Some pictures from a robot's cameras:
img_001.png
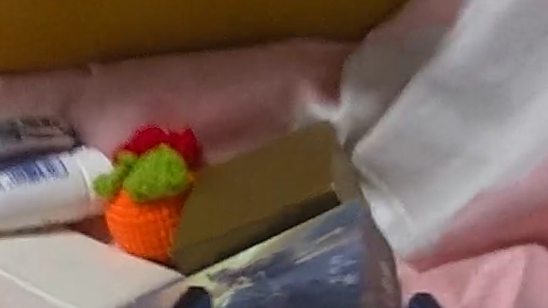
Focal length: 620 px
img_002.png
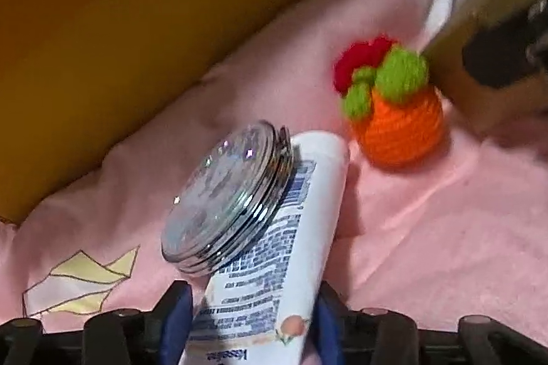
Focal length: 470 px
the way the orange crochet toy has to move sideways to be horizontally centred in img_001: right.
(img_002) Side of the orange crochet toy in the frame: right.
